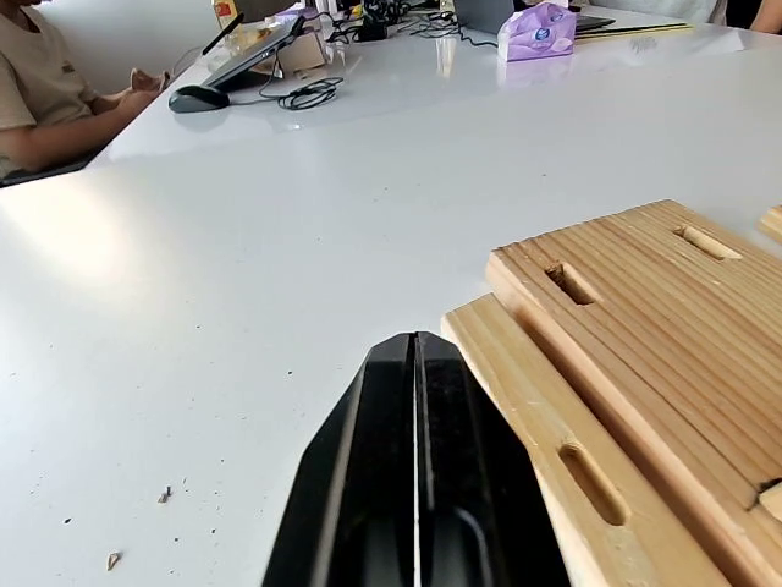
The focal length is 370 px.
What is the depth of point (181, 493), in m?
0.17
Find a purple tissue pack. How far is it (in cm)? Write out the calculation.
Pixel: (539, 31)
Endpoints: (499, 35), (574, 26)
Apparent size = sqrt((574 - 499)^2 + (35 - 26)^2) = 76 px
Actual size: about 12.6 cm
Depth = focal length * actual size / apparent size = 370 * 12.6 / 76 = 61.3 cm
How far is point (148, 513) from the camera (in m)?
0.16
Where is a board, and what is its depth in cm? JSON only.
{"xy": [653, 306], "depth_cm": 18.6}
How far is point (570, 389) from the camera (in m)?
0.16
